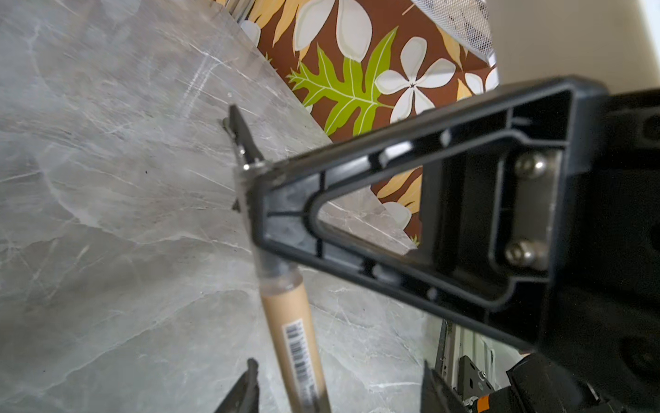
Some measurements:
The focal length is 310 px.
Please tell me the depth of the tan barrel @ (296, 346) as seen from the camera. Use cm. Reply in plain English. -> Looking through the camera, the tan barrel @ (296, 346) is about 8.2 cm away.
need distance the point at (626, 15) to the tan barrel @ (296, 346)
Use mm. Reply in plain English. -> The point at (626, 15) and the tan barrel @ (296, 346) are 116 mm apart.
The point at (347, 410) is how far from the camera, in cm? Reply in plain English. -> The point at (347, 410) appears at a camera distance of 27.5 cm.
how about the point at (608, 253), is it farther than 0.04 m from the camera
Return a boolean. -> true
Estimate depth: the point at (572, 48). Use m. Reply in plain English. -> The point at (572, 48) is at a depth of 0.089 m.
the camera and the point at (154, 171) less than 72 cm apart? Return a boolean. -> true
